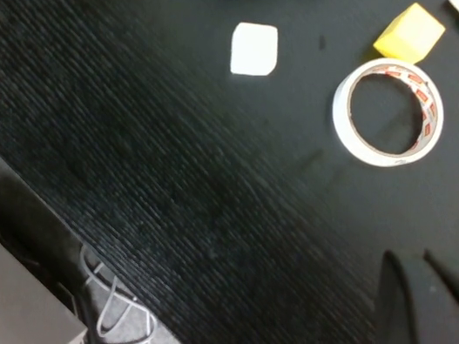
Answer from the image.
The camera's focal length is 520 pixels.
Judging by the image, how wide do you think the tape roll at x=388, y=111 is? Reply in plain English.
Just about 9.5 cm.
Give the depth of the tape roll at x=388, y=111 relative to the camera. Reply in plain English.
Around 46.8 cm.
